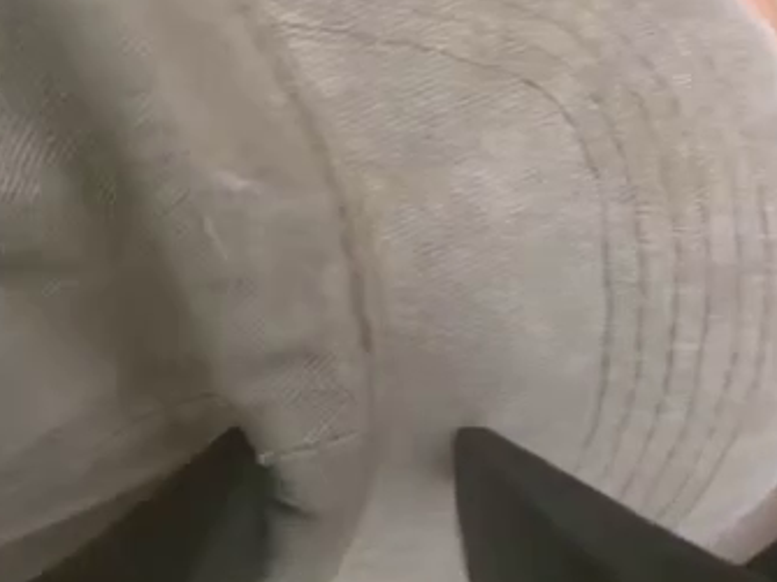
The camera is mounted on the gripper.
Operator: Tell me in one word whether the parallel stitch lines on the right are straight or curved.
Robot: Curved
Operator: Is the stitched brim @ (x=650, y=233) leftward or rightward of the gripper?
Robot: Right.
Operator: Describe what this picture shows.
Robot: A close-up of pale beige-grey fabric with seams and rows of curved stitching, which looks like part of a hat, with two dark gripper fingers at the bottom.
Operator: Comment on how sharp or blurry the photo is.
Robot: The photo is rather soft and blurry, especially around the dark gripper tips at the bottom.
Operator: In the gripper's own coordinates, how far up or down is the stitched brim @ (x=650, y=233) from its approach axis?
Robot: Up 2.6 centimeters.
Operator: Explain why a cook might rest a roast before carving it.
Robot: Resting a roast lets its juices settle, so less of them run out when it is carved.
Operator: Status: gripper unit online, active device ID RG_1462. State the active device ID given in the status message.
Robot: The active device ID is RG_1462.
